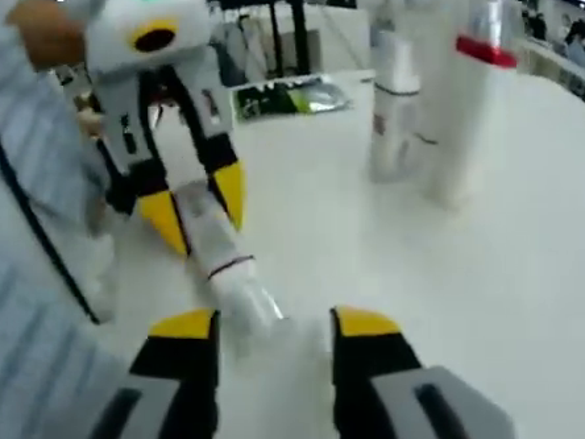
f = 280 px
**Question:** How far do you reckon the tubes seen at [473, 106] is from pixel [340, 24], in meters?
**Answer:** 1.940

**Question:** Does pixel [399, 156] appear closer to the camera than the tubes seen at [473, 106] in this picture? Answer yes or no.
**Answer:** No.

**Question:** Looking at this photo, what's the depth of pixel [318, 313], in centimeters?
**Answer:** 15.0

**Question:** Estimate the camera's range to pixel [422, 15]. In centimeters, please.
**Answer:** 14.8

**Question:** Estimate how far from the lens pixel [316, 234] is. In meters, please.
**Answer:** 0.190

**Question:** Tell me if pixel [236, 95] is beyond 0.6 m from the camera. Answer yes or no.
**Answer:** No.

